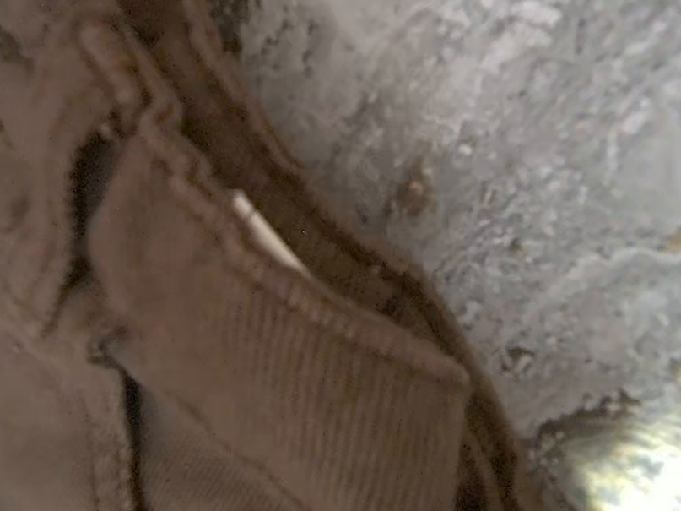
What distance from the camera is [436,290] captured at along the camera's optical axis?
3.39 inches

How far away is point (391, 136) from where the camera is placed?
0.08 meters

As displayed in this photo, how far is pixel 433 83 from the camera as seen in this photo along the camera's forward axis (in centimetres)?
7.7

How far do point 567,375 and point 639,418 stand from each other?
12 millimetres

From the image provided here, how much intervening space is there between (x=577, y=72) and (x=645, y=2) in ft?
0.03

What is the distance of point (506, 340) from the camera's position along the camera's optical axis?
0.282 ft

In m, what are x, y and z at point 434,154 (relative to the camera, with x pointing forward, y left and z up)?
(0.081, -0.014, 0.014)

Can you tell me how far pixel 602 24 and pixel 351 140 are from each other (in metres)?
0.04

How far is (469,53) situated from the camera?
7.4cm

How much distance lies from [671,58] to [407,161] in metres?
0.04

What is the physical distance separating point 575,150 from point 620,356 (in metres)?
0.03

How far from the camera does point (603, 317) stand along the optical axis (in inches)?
3.06

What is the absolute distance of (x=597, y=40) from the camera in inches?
2.60

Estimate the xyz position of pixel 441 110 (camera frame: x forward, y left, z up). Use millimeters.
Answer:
(78, -14, 19)

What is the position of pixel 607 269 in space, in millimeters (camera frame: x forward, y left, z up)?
(75, -37, -2)

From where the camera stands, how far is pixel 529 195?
3.02 inches

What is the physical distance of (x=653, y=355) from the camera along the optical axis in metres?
0.08
